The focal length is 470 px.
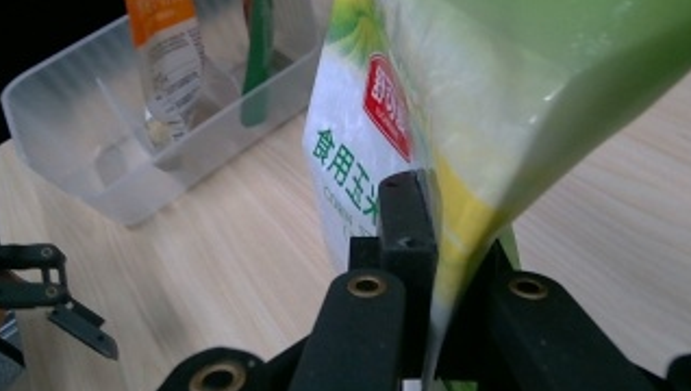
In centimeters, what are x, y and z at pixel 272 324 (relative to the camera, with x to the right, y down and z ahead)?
(-4.5, 8.0, 30.1)

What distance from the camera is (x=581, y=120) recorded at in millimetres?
59

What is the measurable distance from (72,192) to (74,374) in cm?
12.3

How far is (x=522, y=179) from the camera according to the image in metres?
0.07

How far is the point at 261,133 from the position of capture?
0.41m

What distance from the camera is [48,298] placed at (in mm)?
260

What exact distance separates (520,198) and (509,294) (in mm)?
15

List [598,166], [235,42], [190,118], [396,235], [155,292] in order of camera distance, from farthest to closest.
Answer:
[235,42], [190,118], [155,292], [598,166], [396,235]

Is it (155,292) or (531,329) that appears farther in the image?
(155,292)

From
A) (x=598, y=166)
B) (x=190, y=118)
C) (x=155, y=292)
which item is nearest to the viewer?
(x=598, y=166)

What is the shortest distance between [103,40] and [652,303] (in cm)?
45.5

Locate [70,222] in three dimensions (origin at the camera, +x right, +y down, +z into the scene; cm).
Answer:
(-23.2, 2.3, 41.3)

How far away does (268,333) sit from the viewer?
298 millimetres

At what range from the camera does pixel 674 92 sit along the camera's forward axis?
1.055ft

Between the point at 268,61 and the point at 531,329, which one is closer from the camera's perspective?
the point at 531,329

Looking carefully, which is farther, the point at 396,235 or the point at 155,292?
the point at 155,292

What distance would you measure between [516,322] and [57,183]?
36.2cm

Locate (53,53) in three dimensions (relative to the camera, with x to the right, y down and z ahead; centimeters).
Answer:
(-56.5, -27.7, 92.9)

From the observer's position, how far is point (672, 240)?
0.854 feet

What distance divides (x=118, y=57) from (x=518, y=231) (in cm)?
37.1

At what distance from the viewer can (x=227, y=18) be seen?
0.47 m

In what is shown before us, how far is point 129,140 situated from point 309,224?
0.23 meters

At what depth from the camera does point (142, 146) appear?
444mm
